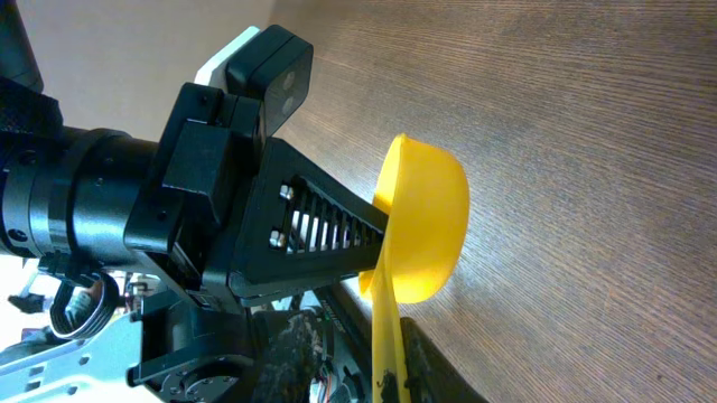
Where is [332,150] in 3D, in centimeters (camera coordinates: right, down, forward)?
(-2.8, -5.9, 43.4)

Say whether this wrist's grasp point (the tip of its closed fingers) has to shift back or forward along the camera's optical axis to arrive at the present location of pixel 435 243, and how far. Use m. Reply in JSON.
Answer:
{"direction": "forward", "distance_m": 0.041}

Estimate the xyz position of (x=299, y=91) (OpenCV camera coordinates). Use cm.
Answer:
(-3.2, -6.2, 20.6)

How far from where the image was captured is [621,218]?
7.17 inches

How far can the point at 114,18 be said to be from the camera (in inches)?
23.75

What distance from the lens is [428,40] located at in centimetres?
32.2

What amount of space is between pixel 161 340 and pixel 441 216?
216 millimetres

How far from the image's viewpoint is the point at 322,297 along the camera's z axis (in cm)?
35.8

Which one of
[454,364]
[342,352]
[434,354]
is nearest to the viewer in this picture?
[434,354]

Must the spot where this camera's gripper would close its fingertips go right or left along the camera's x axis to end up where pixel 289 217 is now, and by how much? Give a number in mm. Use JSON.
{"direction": "left", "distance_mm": 27}

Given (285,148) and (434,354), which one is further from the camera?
(285,148)

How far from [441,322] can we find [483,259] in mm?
58

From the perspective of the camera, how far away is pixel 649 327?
6.56 inches

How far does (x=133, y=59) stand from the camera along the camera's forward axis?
642 millimetres

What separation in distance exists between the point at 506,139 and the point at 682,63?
9.3 centimetres

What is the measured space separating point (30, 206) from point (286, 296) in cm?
9.9

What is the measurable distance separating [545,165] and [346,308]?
0.738ft

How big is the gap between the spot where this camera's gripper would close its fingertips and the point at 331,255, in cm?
5.6

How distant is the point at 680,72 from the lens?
0.171 m

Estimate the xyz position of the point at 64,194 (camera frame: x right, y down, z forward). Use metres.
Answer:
(-0.103, -0.002, 0.127)

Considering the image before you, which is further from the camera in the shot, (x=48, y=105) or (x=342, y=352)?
(x=342, y=352)

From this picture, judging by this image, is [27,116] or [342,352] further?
[342,352]

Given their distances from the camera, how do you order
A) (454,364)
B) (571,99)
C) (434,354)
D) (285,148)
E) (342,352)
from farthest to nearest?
(342,352) → (454,364) → (571,99) → (285,148) → (434,354)

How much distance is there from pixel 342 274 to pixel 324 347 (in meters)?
0.192

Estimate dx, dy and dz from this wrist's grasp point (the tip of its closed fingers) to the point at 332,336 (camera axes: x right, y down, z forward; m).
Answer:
(-0.020, 0.085, 0.226)

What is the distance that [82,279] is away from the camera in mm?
142

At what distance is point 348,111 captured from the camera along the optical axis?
1.362 feet
